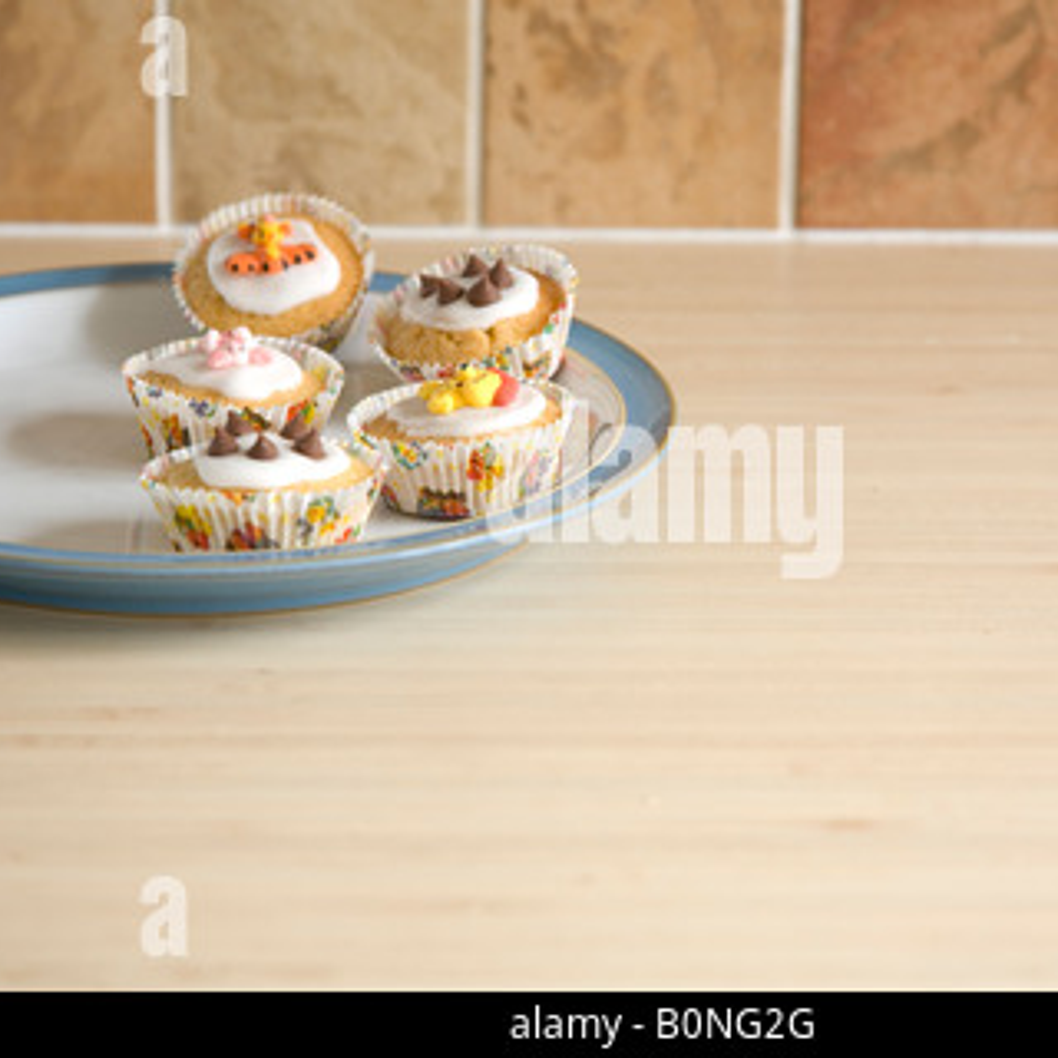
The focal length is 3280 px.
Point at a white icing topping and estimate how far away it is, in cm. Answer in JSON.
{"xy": [269, 467], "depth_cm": 94.0}
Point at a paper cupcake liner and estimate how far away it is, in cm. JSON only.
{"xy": [259, 510], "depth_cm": 93.8}
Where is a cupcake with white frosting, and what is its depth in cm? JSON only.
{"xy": [262, 490], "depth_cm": 93.6}
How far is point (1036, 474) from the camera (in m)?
1.089
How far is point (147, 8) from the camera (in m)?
1.397
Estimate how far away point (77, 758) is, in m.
0.847
